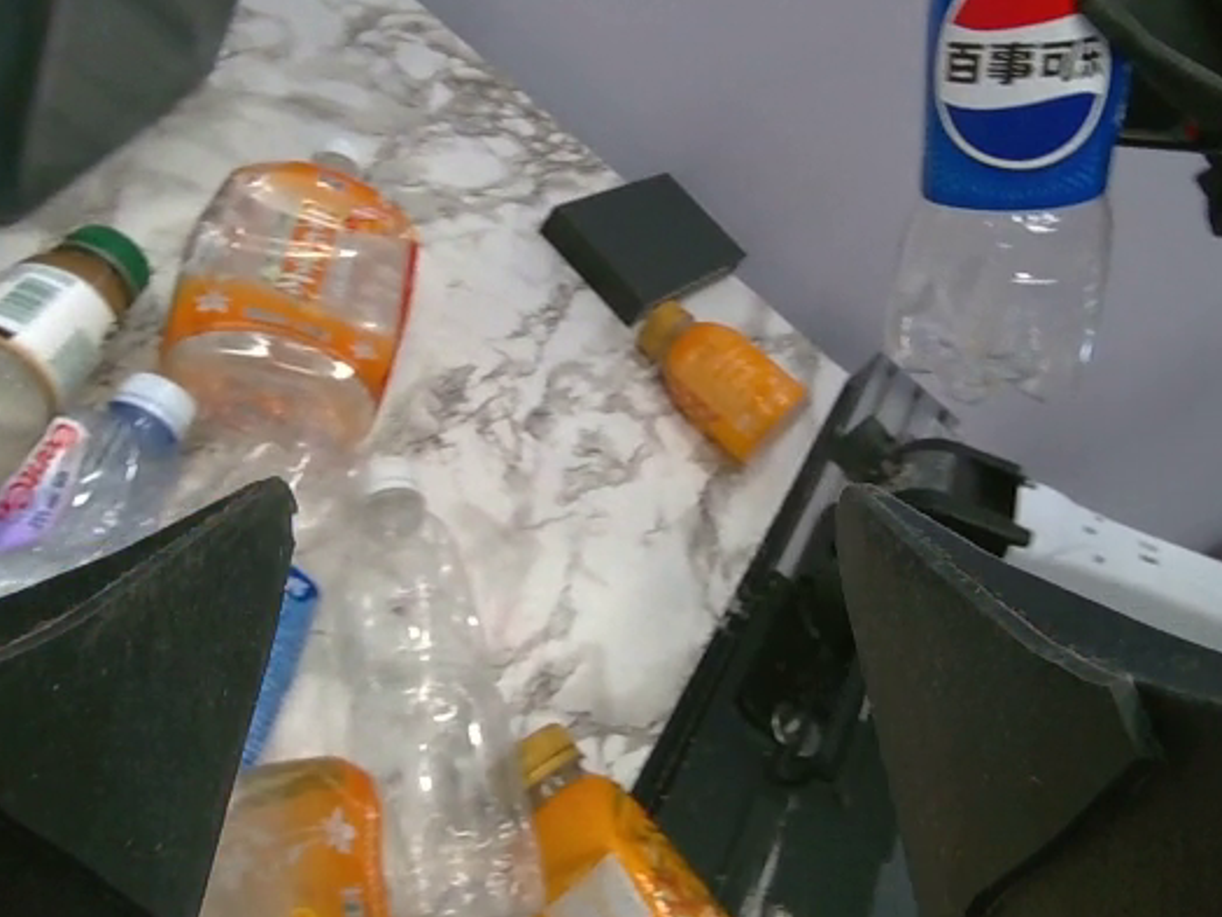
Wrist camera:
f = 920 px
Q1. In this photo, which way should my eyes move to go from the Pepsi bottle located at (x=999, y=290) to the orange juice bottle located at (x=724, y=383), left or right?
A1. Left

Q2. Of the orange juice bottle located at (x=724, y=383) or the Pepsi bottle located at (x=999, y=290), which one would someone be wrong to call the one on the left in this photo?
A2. The Pepsi bottle

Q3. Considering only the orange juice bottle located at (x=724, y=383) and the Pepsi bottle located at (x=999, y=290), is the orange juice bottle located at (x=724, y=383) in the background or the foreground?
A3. The background

